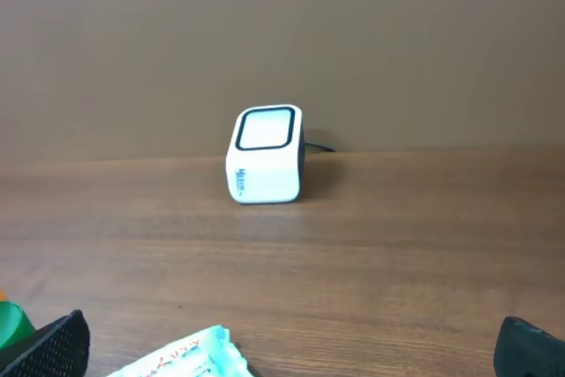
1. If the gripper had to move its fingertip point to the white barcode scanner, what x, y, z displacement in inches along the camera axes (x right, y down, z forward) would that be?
(-1.2, -2.7, 16.1)
